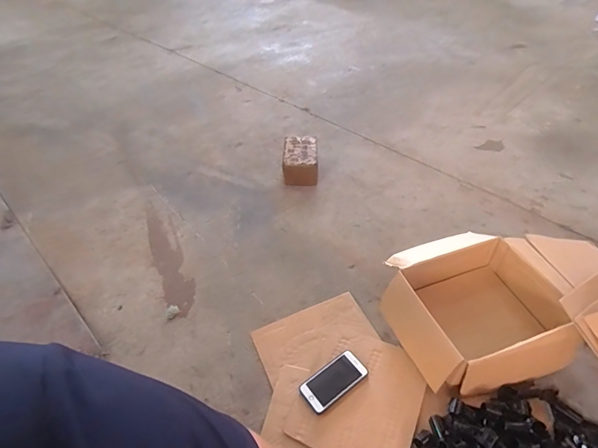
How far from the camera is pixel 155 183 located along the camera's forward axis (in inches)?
58.97

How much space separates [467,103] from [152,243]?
5.255 ft

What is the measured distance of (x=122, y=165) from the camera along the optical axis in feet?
5.506

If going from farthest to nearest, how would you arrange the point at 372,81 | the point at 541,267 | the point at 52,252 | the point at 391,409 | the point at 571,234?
the point at 372,81 > the point at 52,252 > the point at 571,234 > the point at 541,267 > the point at 391,409

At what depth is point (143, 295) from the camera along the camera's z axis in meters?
1.108

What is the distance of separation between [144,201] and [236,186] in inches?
13.92

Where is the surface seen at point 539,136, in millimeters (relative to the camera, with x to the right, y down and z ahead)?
(1048, -380, 1578)

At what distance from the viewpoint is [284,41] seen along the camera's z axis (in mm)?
2565

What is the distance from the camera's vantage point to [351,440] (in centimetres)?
75.8

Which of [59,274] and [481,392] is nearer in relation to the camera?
[481,392]

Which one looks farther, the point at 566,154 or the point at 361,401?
the point at 566,154

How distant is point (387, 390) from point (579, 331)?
0.442 metres

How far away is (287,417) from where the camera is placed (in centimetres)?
81.0

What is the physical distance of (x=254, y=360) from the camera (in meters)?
0.924

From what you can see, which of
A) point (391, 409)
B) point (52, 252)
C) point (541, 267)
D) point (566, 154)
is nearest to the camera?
point (391, 409)

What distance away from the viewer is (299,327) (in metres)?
0.971

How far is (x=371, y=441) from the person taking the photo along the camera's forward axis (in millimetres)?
753

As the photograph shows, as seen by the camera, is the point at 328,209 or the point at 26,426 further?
the point at 328,209

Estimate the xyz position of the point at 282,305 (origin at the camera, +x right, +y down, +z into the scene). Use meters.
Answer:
(-0.045, 0.230, 1.029)

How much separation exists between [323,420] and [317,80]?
1.780m

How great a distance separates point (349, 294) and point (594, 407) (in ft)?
1.971

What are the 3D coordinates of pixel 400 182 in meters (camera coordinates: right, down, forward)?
(0.384, -0.156, 1.378)

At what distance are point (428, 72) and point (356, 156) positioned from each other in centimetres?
99.6
